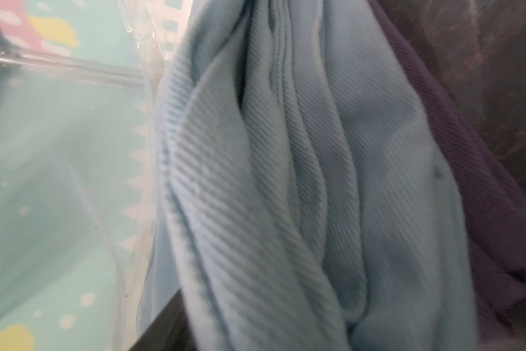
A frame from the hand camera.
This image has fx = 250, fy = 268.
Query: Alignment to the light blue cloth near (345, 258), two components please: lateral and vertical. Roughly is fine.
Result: 1 inch to the right, then 1 inch up
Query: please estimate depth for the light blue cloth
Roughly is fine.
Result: 3 inches
